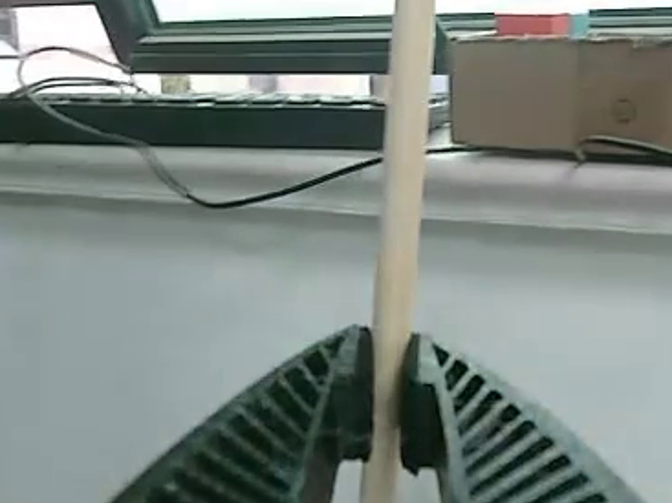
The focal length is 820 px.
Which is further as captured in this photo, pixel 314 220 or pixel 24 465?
pixel 24 465

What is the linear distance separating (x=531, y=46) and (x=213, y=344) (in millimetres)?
258

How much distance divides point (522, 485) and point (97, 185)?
0.398 m

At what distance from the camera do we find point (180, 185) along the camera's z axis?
1.396ft

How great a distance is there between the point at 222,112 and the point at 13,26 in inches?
35.37

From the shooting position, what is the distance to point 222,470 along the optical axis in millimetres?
98

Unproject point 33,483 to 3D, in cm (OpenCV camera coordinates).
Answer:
(-19.5, 15.1, 58.5)

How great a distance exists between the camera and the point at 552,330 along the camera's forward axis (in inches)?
15.61

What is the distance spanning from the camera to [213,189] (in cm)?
41.6

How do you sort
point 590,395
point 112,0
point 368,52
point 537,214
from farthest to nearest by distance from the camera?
point 112,0
point 368,52
point 590,395
point 537,214

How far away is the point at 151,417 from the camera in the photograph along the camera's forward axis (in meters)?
0.526

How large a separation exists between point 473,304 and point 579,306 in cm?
5.4

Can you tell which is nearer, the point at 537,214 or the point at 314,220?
the point at 537,214

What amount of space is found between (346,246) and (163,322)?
0.133 m

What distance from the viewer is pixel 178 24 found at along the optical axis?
0.879 m

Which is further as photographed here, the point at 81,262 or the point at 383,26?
the point at 383,26

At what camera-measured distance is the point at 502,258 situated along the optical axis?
396mm

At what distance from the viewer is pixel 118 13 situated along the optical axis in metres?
0.861

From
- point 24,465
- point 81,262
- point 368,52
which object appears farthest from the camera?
point 368,52

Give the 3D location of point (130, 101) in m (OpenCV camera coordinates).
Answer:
(-0.103, -0.077, 0.433)

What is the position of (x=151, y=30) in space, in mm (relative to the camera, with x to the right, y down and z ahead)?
(-192, -233, 885)

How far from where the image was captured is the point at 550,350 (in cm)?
40.0

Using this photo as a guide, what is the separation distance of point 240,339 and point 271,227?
72 mm
